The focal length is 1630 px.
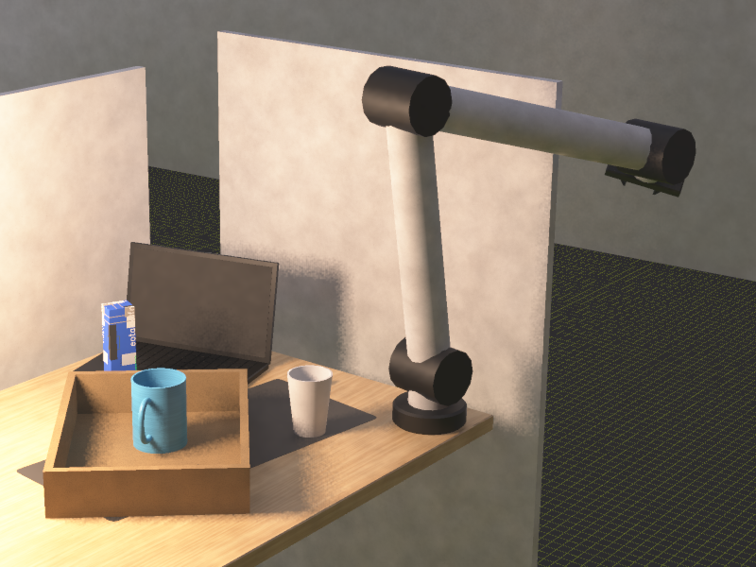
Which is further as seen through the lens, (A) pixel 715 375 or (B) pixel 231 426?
(A) pixel 715 375

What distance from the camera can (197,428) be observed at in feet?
8.896

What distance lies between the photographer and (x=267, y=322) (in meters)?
2.971

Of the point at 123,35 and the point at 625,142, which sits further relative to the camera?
the point at 123,35

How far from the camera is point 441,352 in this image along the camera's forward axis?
2.690 m

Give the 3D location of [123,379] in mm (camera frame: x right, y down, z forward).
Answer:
(-429, 162, 2750)

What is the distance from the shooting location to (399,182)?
257.0 centimetres

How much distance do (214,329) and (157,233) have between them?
328.8 centimetres

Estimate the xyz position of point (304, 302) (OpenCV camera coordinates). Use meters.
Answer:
(-0.143, 0.038, 3.186)

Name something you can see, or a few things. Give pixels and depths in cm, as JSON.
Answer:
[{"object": "box", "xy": [119, 335], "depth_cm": 276.3}, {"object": "laptop", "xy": [199, 310], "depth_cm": 301.9}]

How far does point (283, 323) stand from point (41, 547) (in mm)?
1012

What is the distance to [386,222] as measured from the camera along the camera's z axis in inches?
118.74

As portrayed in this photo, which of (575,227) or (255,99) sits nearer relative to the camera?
(255,99)

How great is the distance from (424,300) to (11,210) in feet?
2.592

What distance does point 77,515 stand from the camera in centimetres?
239.9

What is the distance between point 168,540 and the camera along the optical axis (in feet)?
7.672

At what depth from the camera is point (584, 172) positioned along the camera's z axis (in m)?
6.069

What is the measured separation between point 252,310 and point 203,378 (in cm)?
25.3
